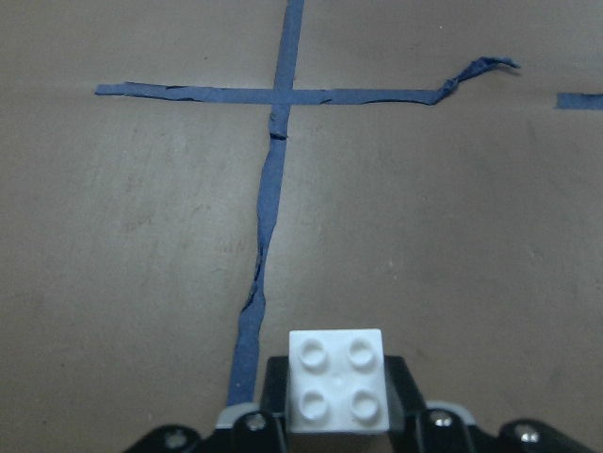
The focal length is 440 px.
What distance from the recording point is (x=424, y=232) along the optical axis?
0.19m

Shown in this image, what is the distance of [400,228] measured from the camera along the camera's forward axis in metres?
0.19

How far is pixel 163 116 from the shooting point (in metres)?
0.23

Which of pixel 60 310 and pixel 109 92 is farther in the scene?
pixel 109 92

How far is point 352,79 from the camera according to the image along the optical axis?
0.757 feet

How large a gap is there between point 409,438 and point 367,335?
3.6 cm

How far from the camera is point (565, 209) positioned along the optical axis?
19.0 cm

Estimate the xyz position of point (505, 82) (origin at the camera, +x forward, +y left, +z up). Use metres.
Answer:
(0.223, -0.103, 0.073)

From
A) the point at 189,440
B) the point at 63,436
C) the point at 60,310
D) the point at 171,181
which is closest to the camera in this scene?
the point at 189,440

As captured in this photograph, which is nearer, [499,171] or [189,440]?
[189,440]

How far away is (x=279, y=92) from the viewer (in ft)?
0.76

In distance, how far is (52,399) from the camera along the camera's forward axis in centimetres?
17.0

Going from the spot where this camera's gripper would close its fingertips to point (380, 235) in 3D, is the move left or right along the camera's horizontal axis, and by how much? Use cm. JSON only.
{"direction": "right", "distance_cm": 2.2}

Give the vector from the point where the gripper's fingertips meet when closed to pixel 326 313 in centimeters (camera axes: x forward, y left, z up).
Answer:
(1.7, 0.2, 2.2)

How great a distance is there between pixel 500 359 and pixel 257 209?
11.7cm

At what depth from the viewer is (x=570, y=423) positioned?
15.4 centimetres

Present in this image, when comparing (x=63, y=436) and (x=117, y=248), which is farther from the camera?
(x=117, y=248)

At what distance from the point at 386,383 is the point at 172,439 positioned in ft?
0.23

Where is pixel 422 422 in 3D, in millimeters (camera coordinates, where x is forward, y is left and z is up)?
(114, -31, -51)

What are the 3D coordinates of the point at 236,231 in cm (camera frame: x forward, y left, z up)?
(19.7, 3.0, -0.2)

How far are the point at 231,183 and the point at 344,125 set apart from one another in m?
0.06

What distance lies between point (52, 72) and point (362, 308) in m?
0.22

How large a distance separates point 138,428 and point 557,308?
0.17 metres

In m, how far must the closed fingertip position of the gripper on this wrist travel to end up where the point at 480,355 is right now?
0.06

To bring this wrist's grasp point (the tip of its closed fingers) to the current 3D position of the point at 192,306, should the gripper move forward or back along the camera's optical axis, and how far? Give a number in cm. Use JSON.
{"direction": "forward", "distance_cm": 2.3}

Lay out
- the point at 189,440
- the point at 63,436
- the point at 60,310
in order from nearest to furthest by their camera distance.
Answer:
the point at 189,440 → the point at 63,436 → the point at 60,310

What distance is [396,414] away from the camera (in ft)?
0.43
